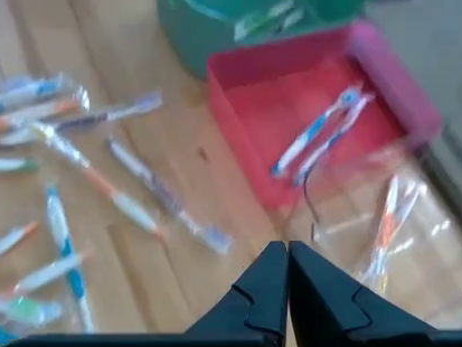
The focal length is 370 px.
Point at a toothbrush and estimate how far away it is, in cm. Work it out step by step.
Pixel: (208, 234)
Opposite edges: (109, 146), (228, 250)
Span in pixels = sqrt((228 - 109)^2 + (250 - 146)^2) = 158 px
Real span ≈ 17.6 cm
Distance = focal length * real span / span in pixels = 370 * 17.6 / 158 = 41.2 cm
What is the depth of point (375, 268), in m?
0.40
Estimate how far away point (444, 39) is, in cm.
204.8
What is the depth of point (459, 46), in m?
2.05
